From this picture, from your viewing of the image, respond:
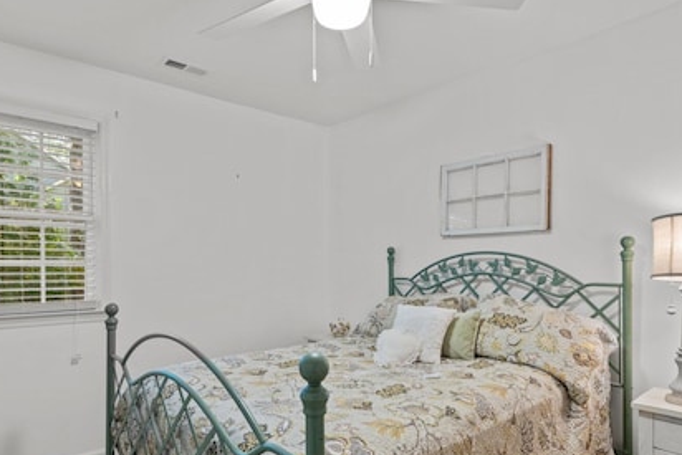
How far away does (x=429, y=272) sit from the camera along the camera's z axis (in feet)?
11.5

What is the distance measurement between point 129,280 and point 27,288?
23.5 inches

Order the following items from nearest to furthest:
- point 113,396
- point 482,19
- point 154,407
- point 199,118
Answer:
point 154,407 < point 113,396 < point 482,19 < point 199,118

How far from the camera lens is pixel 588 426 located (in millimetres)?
2163

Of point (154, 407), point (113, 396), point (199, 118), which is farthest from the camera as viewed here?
point (199, 118)

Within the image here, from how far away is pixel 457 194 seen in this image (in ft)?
11.2

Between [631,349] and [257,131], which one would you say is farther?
[257,131]

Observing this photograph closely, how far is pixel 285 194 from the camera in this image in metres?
4.14

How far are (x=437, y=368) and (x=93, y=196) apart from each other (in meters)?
2.40

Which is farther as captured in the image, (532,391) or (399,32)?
(399,32)

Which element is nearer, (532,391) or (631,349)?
(532,391)

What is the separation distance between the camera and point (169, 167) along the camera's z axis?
341cm

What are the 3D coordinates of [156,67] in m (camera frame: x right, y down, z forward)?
(-1.21, -1.03, 3.16)

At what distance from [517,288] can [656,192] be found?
0.90 m

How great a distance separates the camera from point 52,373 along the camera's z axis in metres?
2.76

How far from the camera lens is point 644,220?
257cm

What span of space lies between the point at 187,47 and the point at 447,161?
189 cm

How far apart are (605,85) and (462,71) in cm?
89

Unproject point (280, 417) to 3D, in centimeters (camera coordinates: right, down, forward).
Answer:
(-21, 65, 154)

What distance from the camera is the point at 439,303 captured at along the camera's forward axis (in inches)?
114

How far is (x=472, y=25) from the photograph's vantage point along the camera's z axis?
2.70 meters

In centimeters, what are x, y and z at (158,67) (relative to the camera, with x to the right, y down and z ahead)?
(-120, -103, 316)

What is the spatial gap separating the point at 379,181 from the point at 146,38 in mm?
2006
